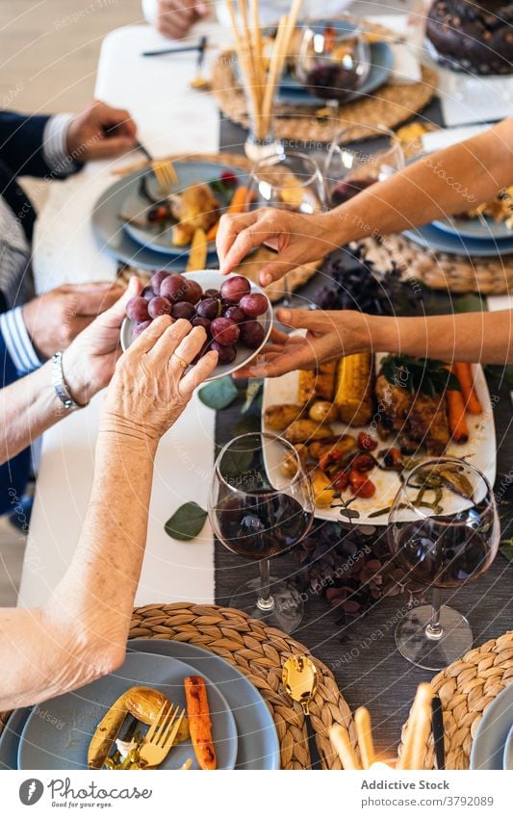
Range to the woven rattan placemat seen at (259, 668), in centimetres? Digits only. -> 127.4
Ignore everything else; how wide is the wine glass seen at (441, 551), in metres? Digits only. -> 0.099
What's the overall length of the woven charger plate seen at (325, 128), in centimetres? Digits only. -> 30.6
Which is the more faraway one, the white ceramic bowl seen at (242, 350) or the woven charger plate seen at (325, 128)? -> woven charger plate
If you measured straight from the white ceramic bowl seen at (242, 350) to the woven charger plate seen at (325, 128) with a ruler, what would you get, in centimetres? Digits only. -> 63.9
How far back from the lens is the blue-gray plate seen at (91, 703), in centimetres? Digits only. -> 124.3
